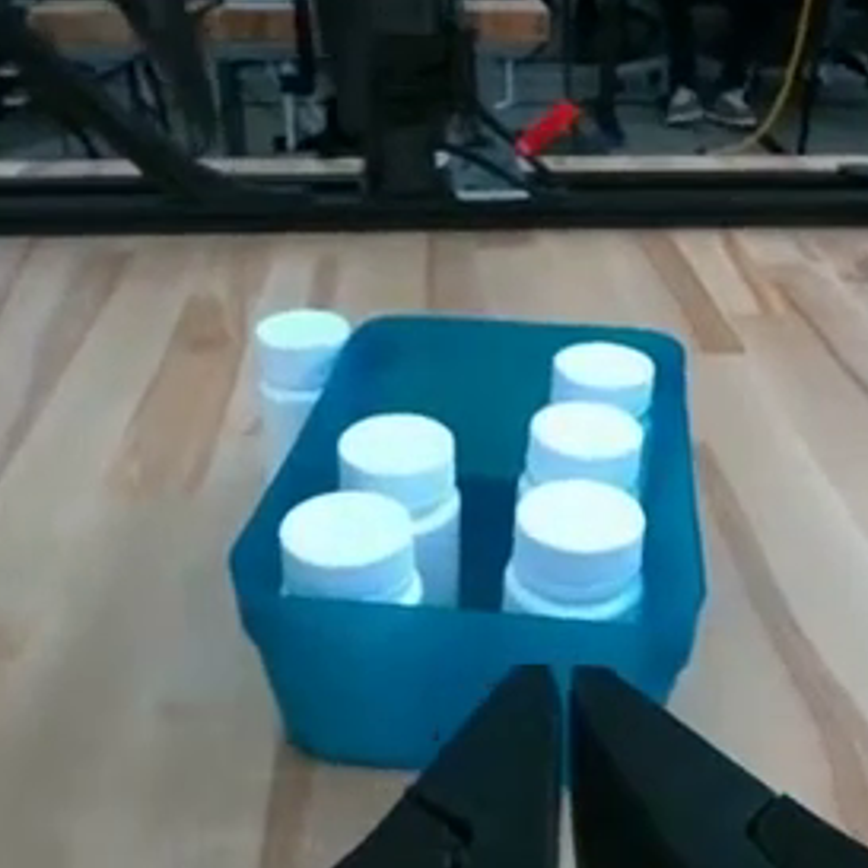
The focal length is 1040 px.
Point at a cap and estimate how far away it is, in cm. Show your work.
Pixel: (395, 449)
Endpoints: (341, 464), (453, 464)
Size in the image = 453 - 341 = 112 px
Actual size ~ 3.3 cm
Depth = focal length * actual size / size in the image = 1040 * 3.3 / 112 = 30.6 cm
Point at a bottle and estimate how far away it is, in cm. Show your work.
Pixel: (577, 538)
Endpoints: (516, 544), (640, 555)
Size in the image = sqrt((640 - 516)**2 + (555 - 544)**2) = 124 px
Actual size ~ 3.3 cm
Depth = focal length * actual size / size in the image = 1040 * 3.3 / 124 = 27.7 cm
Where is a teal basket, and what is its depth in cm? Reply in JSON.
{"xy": [379, 672], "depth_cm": 27.4}
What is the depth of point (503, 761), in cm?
8.0
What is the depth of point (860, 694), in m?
0.333
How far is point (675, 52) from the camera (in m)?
4.054
